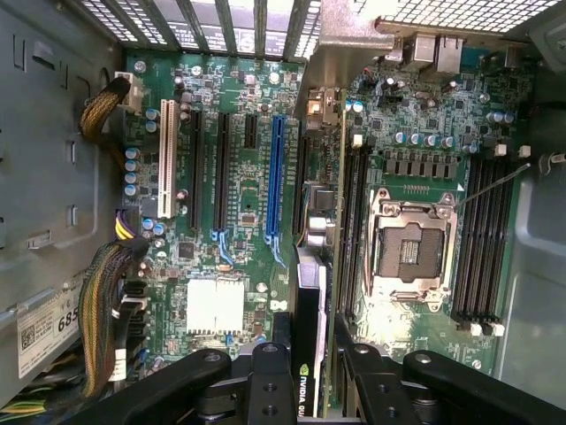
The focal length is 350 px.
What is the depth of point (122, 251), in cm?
20.1
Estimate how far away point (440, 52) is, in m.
0.243
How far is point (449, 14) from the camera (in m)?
0.217
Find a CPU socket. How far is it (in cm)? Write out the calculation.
Pixel: (411, 235)
Edge pixels: (406, 301), (414, 202)
Size in the image = sqrt((414 - 406)^2 + (301 - 202)^2) = 99 px
True size: about 8.3 cm
Distance = focal length * true size / size in the image = 350 * 8.3 / 99 = 29.3 cm
